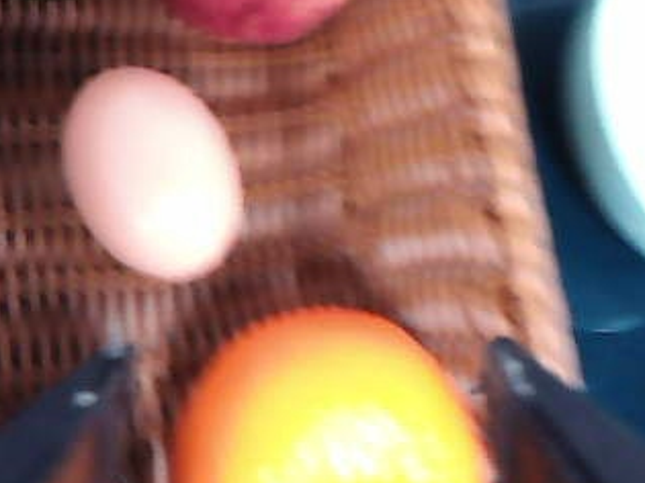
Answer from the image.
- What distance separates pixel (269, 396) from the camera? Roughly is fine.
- About 22 cm.
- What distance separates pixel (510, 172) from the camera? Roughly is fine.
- About 25 cm.
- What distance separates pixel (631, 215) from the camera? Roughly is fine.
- About 29 cm.
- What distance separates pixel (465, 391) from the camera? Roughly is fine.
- About 26 cm.
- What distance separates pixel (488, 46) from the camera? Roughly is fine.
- About 26 cm.
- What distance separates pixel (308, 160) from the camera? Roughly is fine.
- About 29 cm.
